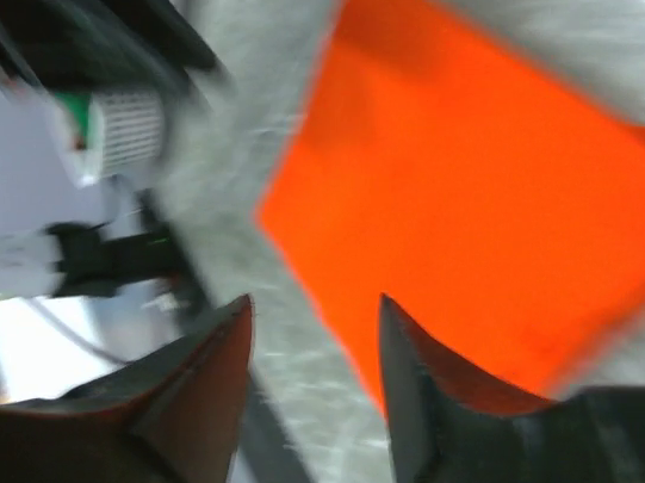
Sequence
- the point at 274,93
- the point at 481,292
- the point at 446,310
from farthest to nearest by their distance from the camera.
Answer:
the point at 274,93 → the point at 446,310 → the point at 481,292

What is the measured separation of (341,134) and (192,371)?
0.268m

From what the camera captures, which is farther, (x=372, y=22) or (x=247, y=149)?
(x=247, y=149)

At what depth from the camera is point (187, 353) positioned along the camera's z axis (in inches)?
3.82

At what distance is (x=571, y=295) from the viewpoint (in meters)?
0.224

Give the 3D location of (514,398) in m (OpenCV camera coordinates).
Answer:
(0.029, 0.023, 0.069)

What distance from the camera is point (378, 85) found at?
0.300 metres

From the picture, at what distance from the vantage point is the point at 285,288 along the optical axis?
1.391 ft

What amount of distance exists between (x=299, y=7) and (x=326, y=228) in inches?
6.52

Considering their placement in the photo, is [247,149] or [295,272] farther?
[247,149]

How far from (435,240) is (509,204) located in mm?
53

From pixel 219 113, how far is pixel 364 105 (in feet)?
0.674

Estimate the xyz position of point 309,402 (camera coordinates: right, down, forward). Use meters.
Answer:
(-0.012, 0.146, 0.423)

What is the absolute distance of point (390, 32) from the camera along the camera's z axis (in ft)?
0.940

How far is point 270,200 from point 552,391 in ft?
0.885

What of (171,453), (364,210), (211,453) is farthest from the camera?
(364,210)

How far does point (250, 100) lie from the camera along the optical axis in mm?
421

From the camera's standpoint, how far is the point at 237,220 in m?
0.473

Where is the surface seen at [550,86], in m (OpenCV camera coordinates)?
(0.107, -0.073, 0.218)

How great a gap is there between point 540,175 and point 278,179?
0.229m

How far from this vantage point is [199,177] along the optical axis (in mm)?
524

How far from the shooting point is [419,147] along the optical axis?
28.1 cm

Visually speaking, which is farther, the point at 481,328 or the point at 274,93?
the point at 274,93
